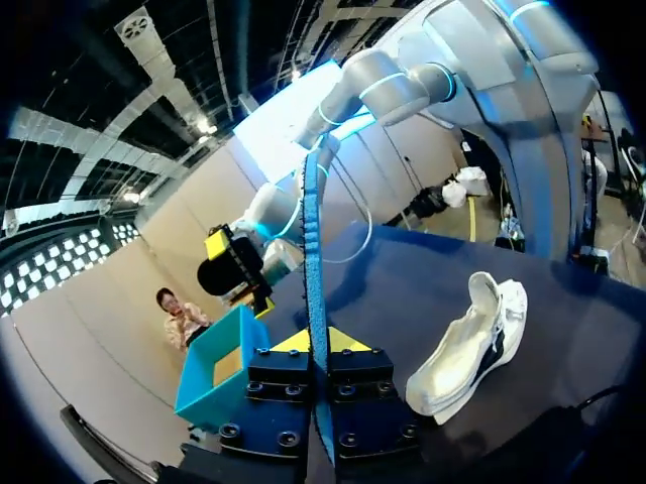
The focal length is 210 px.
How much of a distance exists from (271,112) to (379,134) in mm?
1286

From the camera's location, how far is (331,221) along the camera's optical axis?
2.299 meters

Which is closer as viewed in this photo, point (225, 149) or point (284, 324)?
point (284, 324)

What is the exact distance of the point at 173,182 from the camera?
453.6cm

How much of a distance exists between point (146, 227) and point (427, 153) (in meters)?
3.674

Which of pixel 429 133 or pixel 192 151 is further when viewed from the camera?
pixel 192 151

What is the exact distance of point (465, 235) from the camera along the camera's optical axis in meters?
1.611

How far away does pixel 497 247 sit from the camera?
0.413 m

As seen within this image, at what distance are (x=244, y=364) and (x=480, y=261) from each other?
2.007 feet

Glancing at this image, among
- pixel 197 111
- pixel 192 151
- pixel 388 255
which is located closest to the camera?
pixel 388 255

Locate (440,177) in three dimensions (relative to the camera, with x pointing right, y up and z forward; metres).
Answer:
(1.583, 0.915, 2.406)

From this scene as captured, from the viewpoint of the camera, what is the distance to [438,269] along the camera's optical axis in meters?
0.504

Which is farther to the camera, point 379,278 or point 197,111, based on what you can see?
point 197,111

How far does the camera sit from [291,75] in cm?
396.4

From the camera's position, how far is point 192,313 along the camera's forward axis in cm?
172.8

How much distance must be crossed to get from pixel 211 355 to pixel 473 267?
3.134 feet

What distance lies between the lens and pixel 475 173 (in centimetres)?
182.3

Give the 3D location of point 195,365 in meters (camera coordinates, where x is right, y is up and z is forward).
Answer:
(-0.461, -0.435, 0.595)

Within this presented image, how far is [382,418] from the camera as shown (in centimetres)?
5.3

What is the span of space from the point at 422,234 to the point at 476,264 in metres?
0.273

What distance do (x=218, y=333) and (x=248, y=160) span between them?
184.1 cm

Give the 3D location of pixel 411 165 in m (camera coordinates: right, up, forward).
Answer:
(1.104, 0.994, 2.315)

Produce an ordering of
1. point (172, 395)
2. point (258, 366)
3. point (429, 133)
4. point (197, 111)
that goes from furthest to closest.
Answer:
point (197, 111), point (429, 133), point (172, 395), point (258, 366)
